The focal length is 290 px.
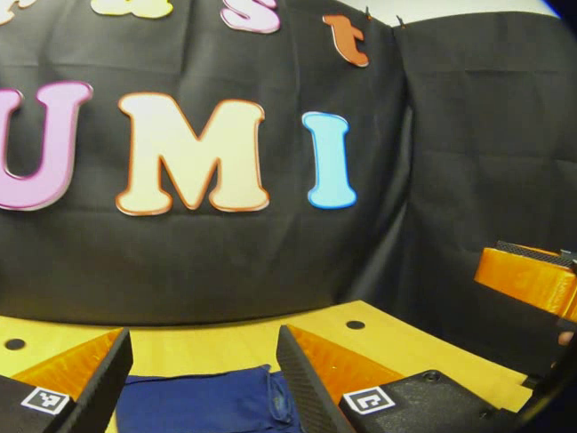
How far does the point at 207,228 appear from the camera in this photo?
606 mm

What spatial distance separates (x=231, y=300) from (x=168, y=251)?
217 mm

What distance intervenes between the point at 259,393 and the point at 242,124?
0.641m

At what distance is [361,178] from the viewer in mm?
824

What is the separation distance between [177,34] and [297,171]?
0.520 metres

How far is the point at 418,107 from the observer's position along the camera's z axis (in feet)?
3.045

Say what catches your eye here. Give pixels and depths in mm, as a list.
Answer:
- black cloth wall (190, 259): 597 mm
- blue jeans (209, 423): 311 mm
- yellow wooden table (190, 348): 544 mm

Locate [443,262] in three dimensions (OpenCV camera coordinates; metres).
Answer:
(0.573, 0.182, 0.912)

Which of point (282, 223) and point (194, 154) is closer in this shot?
point (194, 154)

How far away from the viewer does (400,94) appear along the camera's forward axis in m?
0.937

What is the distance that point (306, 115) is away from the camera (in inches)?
28.35

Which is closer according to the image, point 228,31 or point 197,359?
point 197,359

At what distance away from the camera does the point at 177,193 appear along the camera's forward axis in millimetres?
560

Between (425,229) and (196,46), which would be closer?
(196,46)

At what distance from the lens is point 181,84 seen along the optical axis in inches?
22.31

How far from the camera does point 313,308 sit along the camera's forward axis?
0.803m

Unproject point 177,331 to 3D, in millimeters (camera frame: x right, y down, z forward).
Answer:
(-253, 322, 602)

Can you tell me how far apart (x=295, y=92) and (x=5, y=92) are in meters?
0.743
